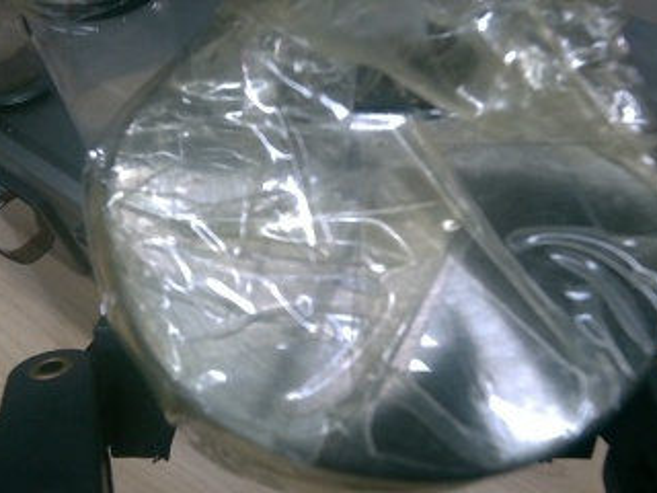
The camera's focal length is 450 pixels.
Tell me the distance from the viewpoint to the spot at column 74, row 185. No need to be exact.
20 cm

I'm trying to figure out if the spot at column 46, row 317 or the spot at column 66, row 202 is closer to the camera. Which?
the spot at column 66, row 202

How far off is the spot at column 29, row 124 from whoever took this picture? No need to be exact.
23 cm

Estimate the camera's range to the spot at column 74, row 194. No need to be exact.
19 cm

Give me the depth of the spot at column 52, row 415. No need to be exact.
6 cm

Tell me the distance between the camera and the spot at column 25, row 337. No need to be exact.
27 cm

